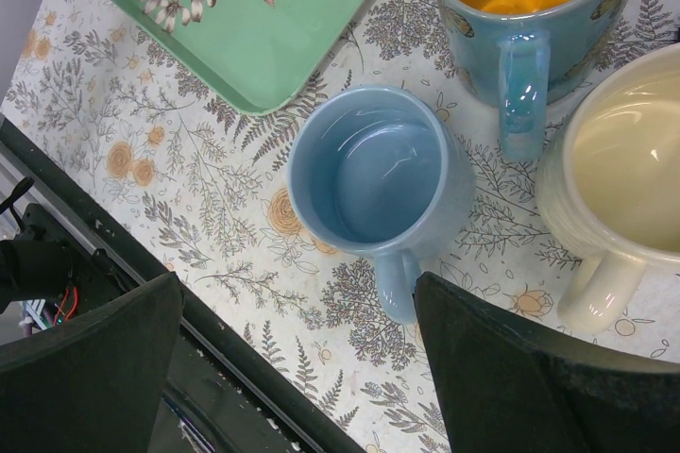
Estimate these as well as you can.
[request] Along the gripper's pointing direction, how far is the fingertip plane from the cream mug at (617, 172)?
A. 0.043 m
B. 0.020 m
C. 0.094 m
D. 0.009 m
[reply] C
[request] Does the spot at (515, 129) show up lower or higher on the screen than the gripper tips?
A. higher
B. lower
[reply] A
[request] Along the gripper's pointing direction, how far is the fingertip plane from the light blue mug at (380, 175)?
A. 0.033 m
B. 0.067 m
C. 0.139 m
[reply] C
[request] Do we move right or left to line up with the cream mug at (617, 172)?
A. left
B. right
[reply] B
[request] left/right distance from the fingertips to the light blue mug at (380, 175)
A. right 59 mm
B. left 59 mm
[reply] A
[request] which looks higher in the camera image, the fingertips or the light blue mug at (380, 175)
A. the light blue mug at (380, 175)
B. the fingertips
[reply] A
